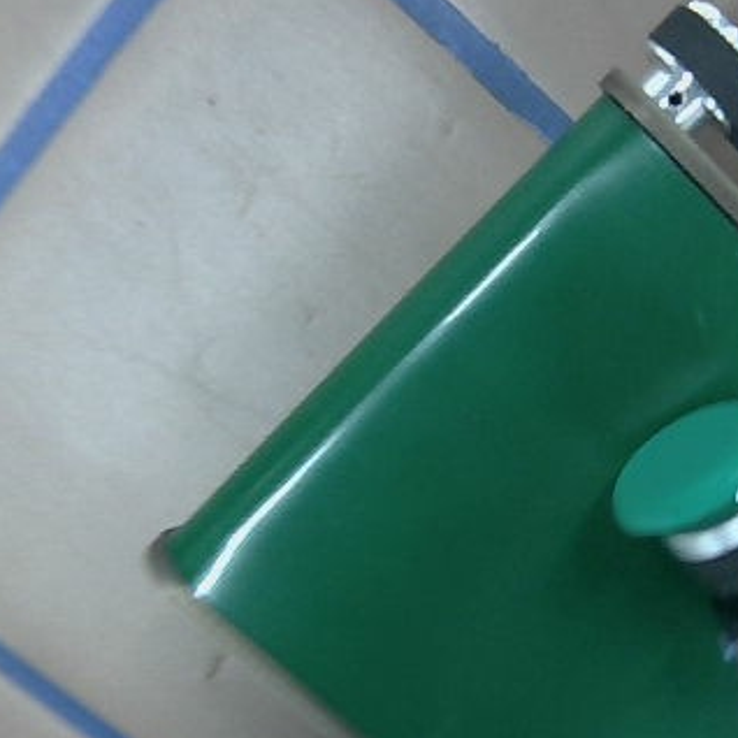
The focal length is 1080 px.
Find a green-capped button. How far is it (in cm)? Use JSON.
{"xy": [702, 467], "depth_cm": 23.5}
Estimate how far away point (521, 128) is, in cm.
29.6
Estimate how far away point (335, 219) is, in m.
0.30
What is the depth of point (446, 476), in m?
0.25
